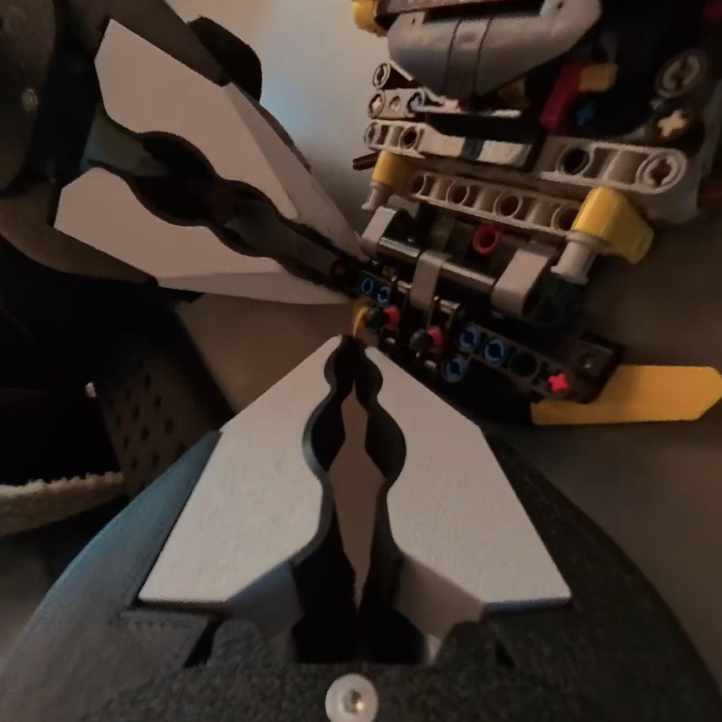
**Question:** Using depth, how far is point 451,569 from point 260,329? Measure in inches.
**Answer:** 6.8

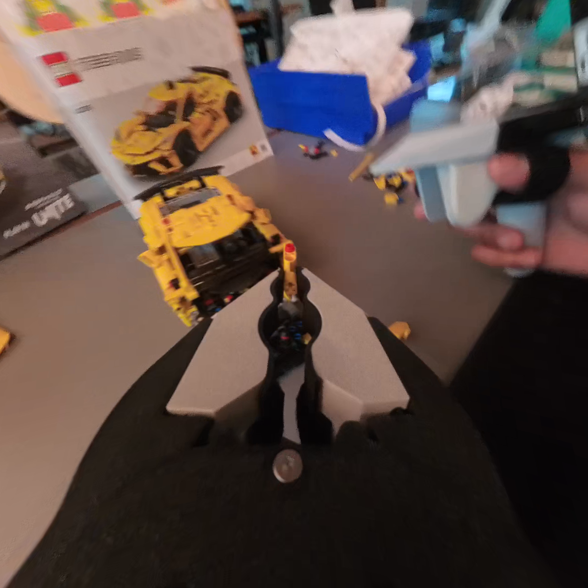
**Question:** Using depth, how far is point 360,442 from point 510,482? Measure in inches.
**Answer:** 5.2

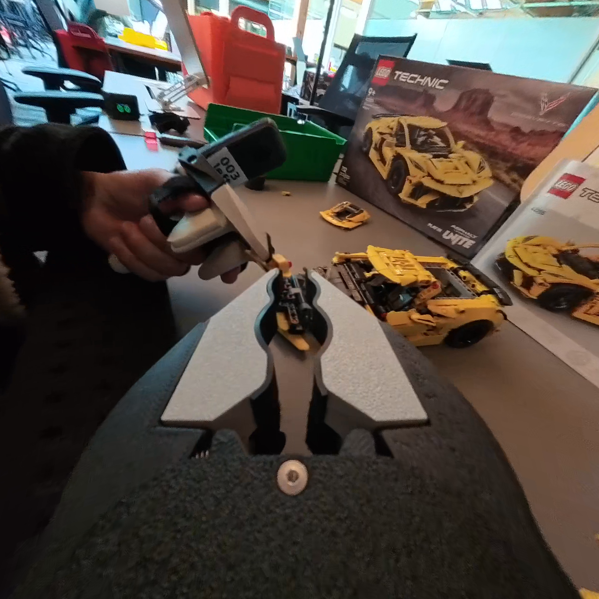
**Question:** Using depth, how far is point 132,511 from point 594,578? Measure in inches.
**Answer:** 11.1

